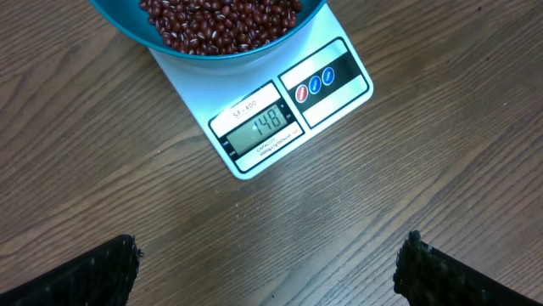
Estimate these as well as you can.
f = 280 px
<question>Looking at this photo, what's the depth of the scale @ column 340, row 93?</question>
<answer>~25.2 cm</answer>
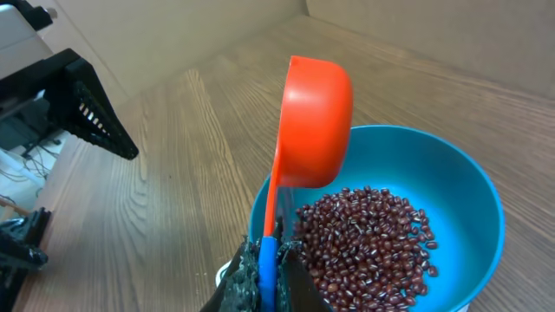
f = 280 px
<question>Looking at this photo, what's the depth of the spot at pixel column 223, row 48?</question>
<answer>~91.1 cm</answer>
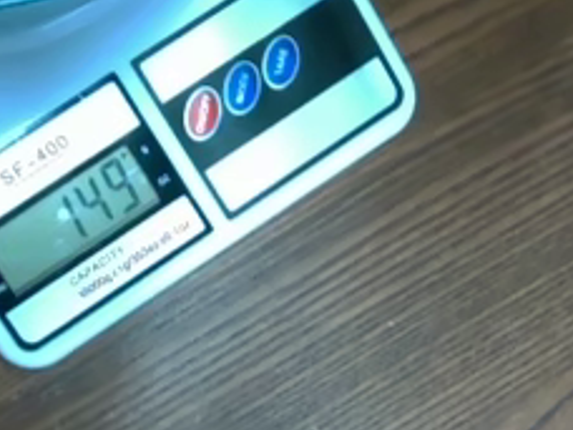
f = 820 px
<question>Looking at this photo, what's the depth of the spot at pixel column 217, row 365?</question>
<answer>~26.4 cm</answer>
